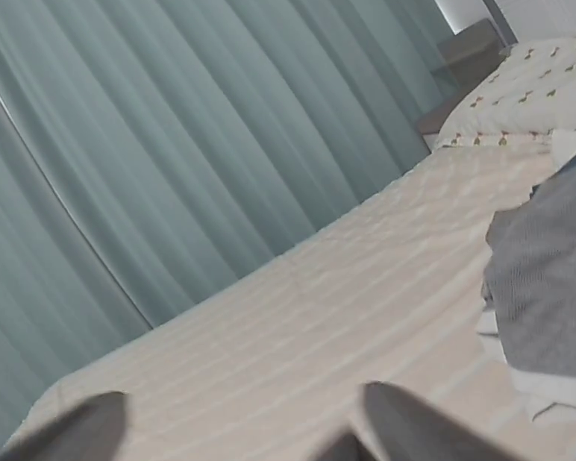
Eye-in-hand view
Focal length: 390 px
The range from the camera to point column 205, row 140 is 1.41 metres.
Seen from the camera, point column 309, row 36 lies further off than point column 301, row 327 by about 0.66 metres.
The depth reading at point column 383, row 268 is 0.73 metres.
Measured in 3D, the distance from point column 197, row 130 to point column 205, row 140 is 0.05 metres.
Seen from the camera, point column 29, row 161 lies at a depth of 1.34 metres.
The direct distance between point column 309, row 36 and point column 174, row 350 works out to 1.19 metres.
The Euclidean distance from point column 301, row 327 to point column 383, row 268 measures 0.19 metres.
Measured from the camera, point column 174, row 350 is 0.94 metres away.
